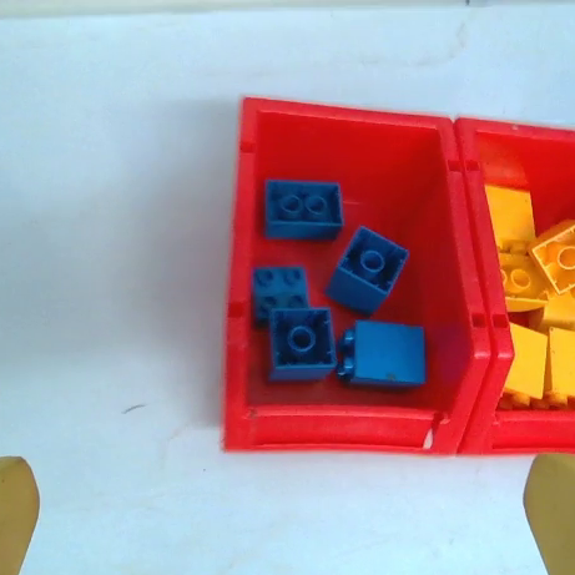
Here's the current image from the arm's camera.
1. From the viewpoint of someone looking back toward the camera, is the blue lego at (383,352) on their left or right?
left
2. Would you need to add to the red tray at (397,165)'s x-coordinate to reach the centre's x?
no
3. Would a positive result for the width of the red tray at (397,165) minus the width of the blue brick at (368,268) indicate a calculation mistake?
no
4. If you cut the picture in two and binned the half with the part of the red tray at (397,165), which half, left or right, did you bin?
right
